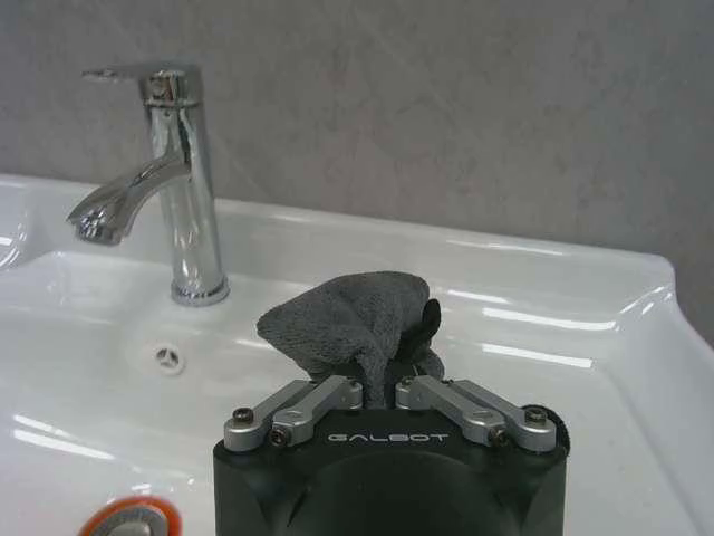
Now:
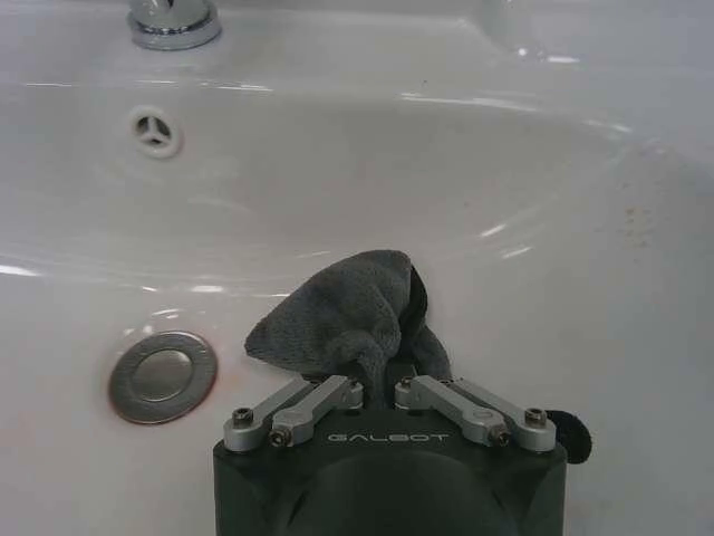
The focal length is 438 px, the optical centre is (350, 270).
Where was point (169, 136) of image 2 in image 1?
[176, 362]
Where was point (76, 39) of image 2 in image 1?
[137, 295]
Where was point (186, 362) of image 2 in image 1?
[148, 533]
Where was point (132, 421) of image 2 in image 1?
out of view
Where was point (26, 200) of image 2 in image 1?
[70, 389]
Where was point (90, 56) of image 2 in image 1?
[142, 306]
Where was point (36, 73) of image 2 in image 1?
[106, 314]
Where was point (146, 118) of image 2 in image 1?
[165, 350]
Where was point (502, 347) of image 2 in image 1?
out of view
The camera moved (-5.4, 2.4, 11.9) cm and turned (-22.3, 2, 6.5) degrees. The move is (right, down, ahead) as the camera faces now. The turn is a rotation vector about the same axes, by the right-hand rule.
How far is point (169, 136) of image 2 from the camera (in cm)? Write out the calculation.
In image 1: (176, 362)
Lens distortion: small
Corrected for the turn = (176, 362) rotated by (22.3, -2, -6.5) degrees = (162, 210)
Disparity in y = 210 - 136 = 74 px
Pixels from centre = 210 - 270 = -60 px
Depth = (focal length × move down - pixels from centre × move ahead) / disparity = (438 × 2.4 - (-60) × 11.9) / 74 = (1051.2 - (-714)) / 74 = 1765.2 / 74 = 23.9 cm
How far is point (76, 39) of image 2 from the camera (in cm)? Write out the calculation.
In image 1: (137, 295)
Lens distortion: small
Corrected for the turn = (137, 295) rotated by (22.3, -2, -6.5) degrees = (102, 146)
Disparity in y = 146 - 39 = 107 px
Pixels from centre = 146 - 270 = -124 px
Depth = (focal length × move down - pixels from centre × move ahead) / disparity = (438 × 2.4 - (-124) × 11.9) / 107 = (1051.2 - (-1475.6)) / 107 = 2526.8 / 107 = 23.6 cm
